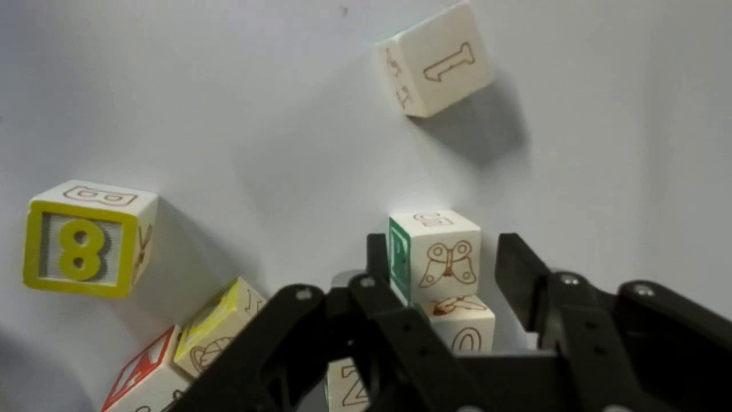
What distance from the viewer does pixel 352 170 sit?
0.593 feet

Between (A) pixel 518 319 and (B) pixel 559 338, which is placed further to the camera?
(A) pixel 518 319

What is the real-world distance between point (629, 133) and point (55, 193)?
0.245m

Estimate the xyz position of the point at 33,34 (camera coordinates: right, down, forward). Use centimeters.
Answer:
(-11.5, -6.0, 14.4)

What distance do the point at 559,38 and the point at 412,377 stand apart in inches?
6.69

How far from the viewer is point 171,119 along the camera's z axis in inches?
6.29

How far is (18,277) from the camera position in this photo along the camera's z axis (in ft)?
0.530

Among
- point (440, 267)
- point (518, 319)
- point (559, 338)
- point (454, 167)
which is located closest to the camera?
point (559, 338)

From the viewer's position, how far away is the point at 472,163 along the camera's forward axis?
19.3 cm

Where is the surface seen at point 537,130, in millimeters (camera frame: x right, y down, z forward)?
(79, -37, 196)

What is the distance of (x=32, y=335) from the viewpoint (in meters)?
0.168

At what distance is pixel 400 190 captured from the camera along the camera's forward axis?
0.188 meters

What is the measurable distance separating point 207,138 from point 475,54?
10.6 centimetres

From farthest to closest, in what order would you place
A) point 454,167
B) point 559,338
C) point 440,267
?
1. point 454,167
2. point 440,267
3. point 559,338

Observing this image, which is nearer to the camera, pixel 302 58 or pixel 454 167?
pixel 302 58

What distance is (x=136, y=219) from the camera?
5.43 inches

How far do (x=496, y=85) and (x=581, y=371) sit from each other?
0.137 metres

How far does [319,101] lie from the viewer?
0.559 feet

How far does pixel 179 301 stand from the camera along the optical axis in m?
0.178

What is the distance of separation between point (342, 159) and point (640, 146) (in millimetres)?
152

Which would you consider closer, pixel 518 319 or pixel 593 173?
pixel 518 319

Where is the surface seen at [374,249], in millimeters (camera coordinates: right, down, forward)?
(2, 14, 150)

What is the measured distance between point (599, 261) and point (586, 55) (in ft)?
0.349
